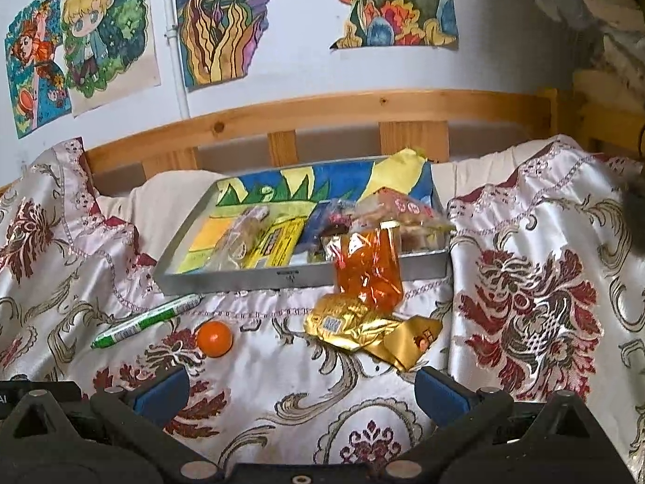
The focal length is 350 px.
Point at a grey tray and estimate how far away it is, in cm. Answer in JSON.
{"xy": [251, 281], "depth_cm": 38.8}
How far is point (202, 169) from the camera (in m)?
0.611
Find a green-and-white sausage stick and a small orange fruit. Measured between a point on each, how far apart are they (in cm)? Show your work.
Green-and-white sausage stick: at (146, 321), depth ≈ 36.6 cm
Small orange fruit: at (215, 338), depth ≈ 31.3 cm
Difference in the image plane ≈ 9.6 cm
Depth difference = 36.6 - 31.3 = 5.3 cm
Straight-line distance = sqrt(difference in the image plane^2 + depth difference^2) = sqrt(9.6^2 + 5.3^2) = 11.0 cm
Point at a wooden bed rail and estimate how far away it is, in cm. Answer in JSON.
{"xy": [345, 103], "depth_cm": 50.8}
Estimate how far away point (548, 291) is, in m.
0.240
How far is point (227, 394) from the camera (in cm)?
27.3
